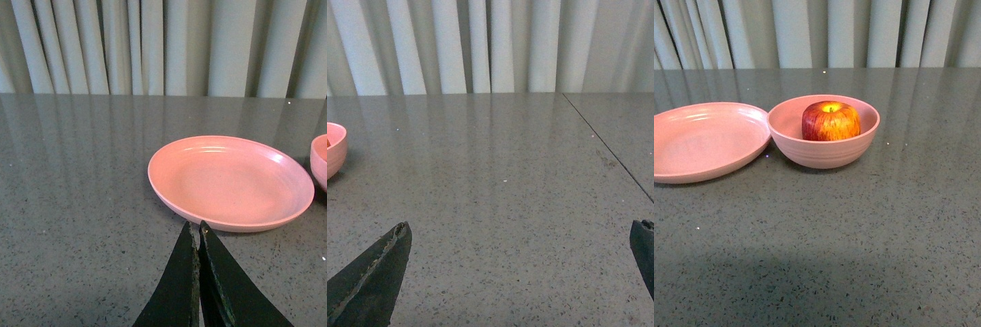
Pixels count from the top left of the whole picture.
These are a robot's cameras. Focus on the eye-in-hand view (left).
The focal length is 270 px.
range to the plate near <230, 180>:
361 mm.
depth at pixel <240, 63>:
673 mm.
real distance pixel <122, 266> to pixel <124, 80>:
557 mm.
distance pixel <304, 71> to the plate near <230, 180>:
500 mm.
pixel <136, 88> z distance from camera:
715 mm.
